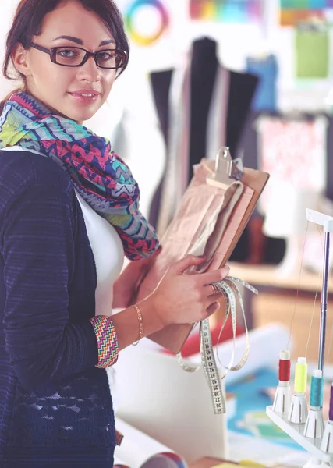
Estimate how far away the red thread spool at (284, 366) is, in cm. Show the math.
Endpoints: (285, 350), (283, 381)
Real size ≈ 4.5 cm
Apparent size = √((285 - 283)² + (381 - 350)²) = 31 px
Focal length ≈ 1690 px
Depth = focal length × real size / apparent size = 1690 × 4.5 / 31 = 245.3 cm
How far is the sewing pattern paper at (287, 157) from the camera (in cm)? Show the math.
Endpoints: (265, 116), (265, 211)
Real size ≈ 35.4 cm
Apparent size = 211 - 116 = 95 px
Depth = focal length × real size / apparent size = 1690 × 35.4 / 95 = 629.7 cm
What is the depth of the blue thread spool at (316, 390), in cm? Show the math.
Endpoints: (317, 369), (315, 407)
Real size ≈ 5.4 cm
Apparent size = √((317 - 315)² + (407 - 369)²) = 38 px
Depth = focal length × real size / apparent size = 1690 × 5.4 / 38 = 240.2 cm
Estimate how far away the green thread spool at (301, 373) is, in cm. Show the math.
Endpoints: (301, 357), (300, 393)
Real size ≈ 5.2 cm
Apparent size = √((301 - 300)² + (393 - 357)²) = 36 px
Depth = focal length × real size / apparent size = 1690 × 5.2 / 36 = 244.1 cm
